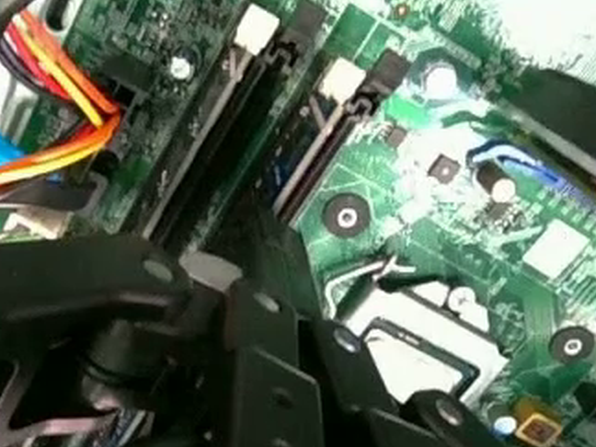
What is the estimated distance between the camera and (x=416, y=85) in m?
0.177

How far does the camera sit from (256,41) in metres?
0.150

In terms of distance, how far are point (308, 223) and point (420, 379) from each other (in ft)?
0.181

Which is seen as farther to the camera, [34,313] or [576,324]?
[576,324]

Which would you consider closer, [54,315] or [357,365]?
[54,315]

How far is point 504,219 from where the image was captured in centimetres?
19.3

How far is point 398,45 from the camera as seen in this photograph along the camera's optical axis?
17.3cm

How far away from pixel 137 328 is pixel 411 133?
97 mm

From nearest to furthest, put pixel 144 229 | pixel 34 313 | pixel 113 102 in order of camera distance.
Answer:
1. pixel 34 313
2. pixel 113 102
3. pixel 144 229

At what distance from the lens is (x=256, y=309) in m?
0.120

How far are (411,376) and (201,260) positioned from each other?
87 millimetres

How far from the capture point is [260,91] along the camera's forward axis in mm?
165

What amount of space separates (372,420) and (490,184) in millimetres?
92

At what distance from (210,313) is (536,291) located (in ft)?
0.360

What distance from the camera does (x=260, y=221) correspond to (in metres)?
0.165

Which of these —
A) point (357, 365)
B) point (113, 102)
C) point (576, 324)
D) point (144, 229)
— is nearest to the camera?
point (357, 365)

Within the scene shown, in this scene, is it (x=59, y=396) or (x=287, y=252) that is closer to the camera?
(x=59, y=396)

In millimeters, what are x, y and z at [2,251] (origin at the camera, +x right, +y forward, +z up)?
(-41, 99, -4)

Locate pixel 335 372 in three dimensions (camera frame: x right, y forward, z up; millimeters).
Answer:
(6, 119, -24)

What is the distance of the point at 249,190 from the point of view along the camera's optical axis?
0.584 feet

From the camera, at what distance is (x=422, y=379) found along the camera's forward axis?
0.204m

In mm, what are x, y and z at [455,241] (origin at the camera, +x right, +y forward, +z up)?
(40, 194, -5)
